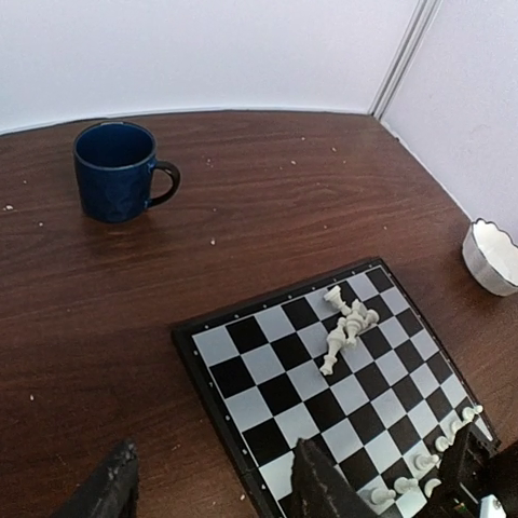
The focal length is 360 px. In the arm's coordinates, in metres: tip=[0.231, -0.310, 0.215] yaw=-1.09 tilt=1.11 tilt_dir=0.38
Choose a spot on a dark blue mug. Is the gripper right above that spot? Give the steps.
Dark blue mug: at (106, 150)
Where the gripper would land: (164, 494)
Error right in the picture ≈ -0.104 m
Error up in the picture ≈ 0.337 m
Picture right, in the arm's axes = (cos(yaw), sin(yaw)) = (cos(-1.09), sin(-1.09)) = (0.462, -0.887)
Picture up, in the arm's axes = (-sin(yaw), cos(yaw)) = (0.887, 0.462)
Move = error right × picture right + error up × picture up = -0.104 × (0.462, -0.887) + 0.337 × (0.887, 0.462) = (0.251, 0.248) m
New position = tip + move = (0.231, -0.310) + (0.251, 0.248) = (0.482, -0.062) m
Length of the move = √(0.251² + 0.248²) = 0.353 m
Lined up (within 0.02 m)? 0.353 ≥ 0.02, so no
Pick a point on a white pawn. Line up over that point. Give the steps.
White pawn: at (381, 495)
Where the gripper would land: (164, 494)
Error right in the picture ≈ 0.185 m
Error up in the picture ≈ -0.012 m
Picture right, in the arm's axes = (cos(yaw), sin(yaw)) = (cos(-1.09), sin(-1.09)) = (0.462, -0.887)
Picture up, in the arm's axes = (-sin(yaw), cos(yaw)) = (0.887, 0.462)
Move = error right × picture right + error up × picture up = 0.185 × (0.462, -0.887) + (-0.012) × (0.887, 0.462) = (0.075, -0.170) m
New position = tip + move = (0.231, -0.310) + (0.075, -0.170) = (0.306, -0.480) m
Length of the move = √(0.075² + (-0.170)²) = 0.186 m
Lined up before the move (within 0.02 m)? 0.186 ≥ 0.02, so no
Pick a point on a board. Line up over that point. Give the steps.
Board: at (395, 393)
Where the gripper would land: (164, 494)
Error right in the picture ≈ 0.218 m
Error up in the picture ≈ 0.087 m
Picture right, in the arm's axes = (cos(yaw), sin(yaw)) = (cos(-1.09), sin(-1.09)) = (0.462, -0.887)
Picture up, in the arm's axes = (-sin(yaw), cos(yaw)) = (0.887, 0.462)
Move = error right × picture right + error up × picture up = 0.218 × (0.462, -0.887) + 0.087 × (0.887, 0.462) = (0.178, -0.153) m
New position = tip + move = (0.231, -0.310) + (0.178, -0.153) = (0.409, -0.463) m
Length of the move = √(0.178² + (-0.153)²) = 0.235 m
Lined up before the move (within 0.02 m)? 0.235 ≥ 0.02, so no
